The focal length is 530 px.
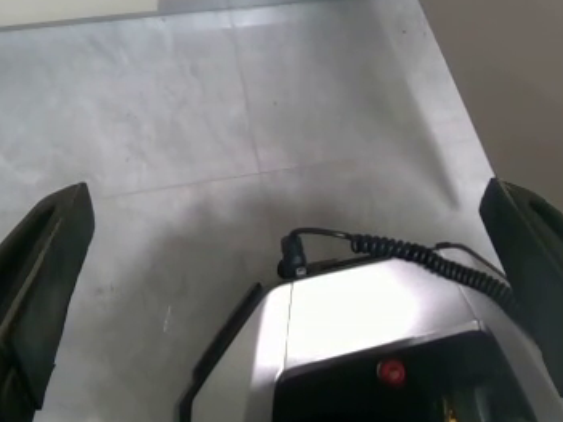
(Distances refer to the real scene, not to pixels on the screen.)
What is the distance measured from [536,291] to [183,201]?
2.100 ft

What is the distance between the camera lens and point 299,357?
0.529 metres

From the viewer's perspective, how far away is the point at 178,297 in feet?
2.448

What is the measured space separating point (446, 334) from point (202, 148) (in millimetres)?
423

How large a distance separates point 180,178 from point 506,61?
1.494 feet

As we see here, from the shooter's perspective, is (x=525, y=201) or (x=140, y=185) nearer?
(x=525, y=201)

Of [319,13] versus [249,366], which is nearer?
[249,366]

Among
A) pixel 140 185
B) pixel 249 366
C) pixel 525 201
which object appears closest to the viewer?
pixel 525 201

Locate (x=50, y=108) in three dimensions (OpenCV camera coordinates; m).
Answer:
(-0.326, -0.144, 0.720)

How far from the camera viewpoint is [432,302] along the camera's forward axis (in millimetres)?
565

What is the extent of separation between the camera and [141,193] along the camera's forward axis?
745 mm

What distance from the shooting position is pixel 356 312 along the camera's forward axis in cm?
54.8

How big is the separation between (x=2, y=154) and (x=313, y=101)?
1.510ft

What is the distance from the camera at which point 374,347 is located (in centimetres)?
54.8

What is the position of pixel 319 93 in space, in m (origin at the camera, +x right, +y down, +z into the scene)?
(0.057, -0.183, 0.831)

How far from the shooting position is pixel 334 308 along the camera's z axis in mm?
543

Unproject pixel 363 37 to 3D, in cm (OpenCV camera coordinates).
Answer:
(12.8, -27.8, 85.7)

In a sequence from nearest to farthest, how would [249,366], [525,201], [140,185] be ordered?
[525,201] → [249,366] → [140,185]

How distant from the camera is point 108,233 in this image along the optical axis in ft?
2.386

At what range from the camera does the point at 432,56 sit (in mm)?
888

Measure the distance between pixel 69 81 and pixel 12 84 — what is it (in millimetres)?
77

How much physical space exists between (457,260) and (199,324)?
370 millimetres

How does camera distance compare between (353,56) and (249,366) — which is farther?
(353,56)
